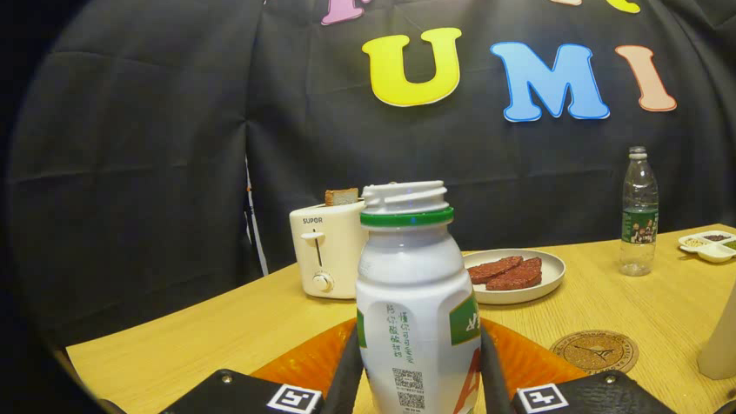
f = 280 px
- Could you estimate how far the white juice bottle at (417, 329) is from the camera (mm)?
- roughly 93 mm
- Say the depth of the round brown coaster at (596, 352). Report lengths in mm.
- roughly 153 mm
- Checking: how far is the white toaster at (325, 246) from my camera right now (mm)?
- roughly 409 mm
